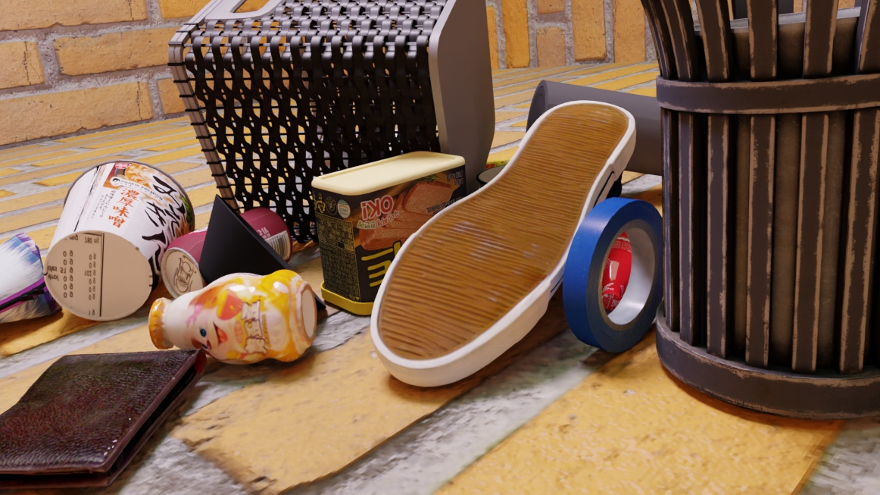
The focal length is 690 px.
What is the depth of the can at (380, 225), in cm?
57.8
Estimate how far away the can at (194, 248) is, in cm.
62.7
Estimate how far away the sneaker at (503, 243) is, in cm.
51.6
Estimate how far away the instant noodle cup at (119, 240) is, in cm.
62.8
